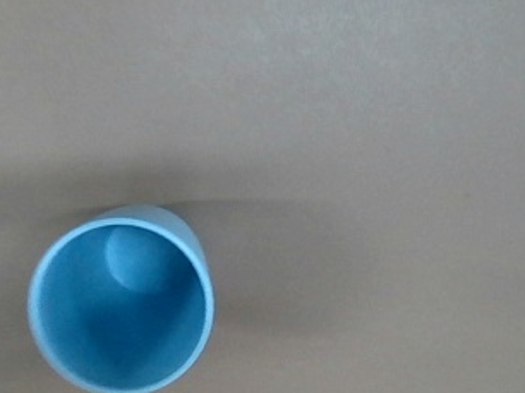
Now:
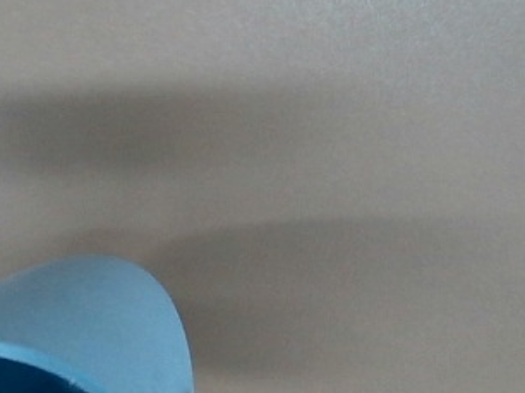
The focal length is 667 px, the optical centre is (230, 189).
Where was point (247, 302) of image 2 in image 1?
[216, 254]
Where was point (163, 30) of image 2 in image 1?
[158, 71]
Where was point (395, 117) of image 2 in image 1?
[309, 126]
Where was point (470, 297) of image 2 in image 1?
[364, 246]
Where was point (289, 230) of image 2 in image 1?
[242, 203]
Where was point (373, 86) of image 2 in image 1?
[294, 106]
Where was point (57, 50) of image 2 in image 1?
[88, 85]
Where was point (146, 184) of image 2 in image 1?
[147, 173]
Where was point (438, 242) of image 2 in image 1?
[341, 209]
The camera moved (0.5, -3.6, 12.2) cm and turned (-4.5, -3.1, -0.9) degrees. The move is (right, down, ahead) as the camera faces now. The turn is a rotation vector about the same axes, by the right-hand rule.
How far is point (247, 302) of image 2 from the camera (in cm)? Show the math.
Same point in image 1: (216, 254)
Lens distortion: small
With the camera's turn undone = (216, 254) rotated by (4.5, 3.1, 0.9) degrees = (251, 201)
Parallax in y = 201 − 302 = -101 px
Pixels from centre = 201 − 189 = 12 px
Depth = (focal length × move down − pixels from centre × move ahead) / parallax = (667 × (-3.6) − 12 × 12.2) / (-101) = (-2401.2 − 146.4) / (-101) = -2547.6 / (-101) = 25.2 cm
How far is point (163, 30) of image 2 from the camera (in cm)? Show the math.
Same point in image 1: (158, 71)
Lens distortion: small
With the camera's turn undone = (158, 71) rotated by (4.5, 3.1, 0.9) degrees = (196, 16)
Parallax in x = 196 − 163 = 33 px
Pixels from centre = 196 − 230 = -34 px
Depth = (focal length × move right − pixels from centre × move ahead) / parallax = (667 × 0.5 − (-34) × 12.2) / 33 = (333.5 − (-414.8)) / 33 = 748.3 / 33 = 22.7 cm
